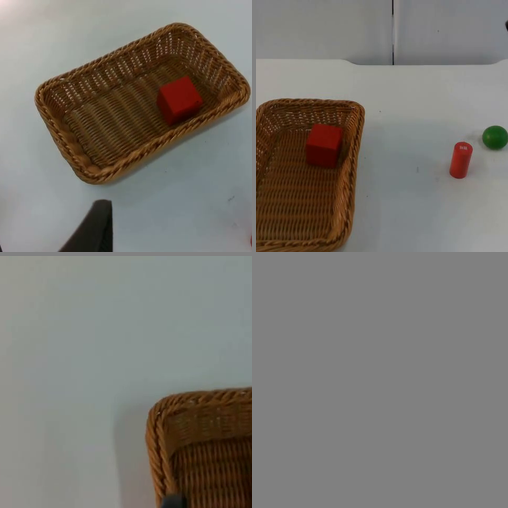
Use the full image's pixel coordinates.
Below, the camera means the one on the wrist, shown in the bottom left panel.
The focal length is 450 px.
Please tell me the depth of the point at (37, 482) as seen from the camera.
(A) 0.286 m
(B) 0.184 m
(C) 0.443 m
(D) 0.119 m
(C)
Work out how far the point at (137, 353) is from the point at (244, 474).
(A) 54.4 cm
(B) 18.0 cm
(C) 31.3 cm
(B)
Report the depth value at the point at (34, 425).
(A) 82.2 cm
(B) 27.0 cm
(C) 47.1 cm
(C)
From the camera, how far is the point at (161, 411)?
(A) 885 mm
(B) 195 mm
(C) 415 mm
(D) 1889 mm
(C)
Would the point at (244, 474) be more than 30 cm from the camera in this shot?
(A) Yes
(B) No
(A)
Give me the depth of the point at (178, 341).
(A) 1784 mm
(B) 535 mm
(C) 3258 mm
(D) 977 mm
(B)
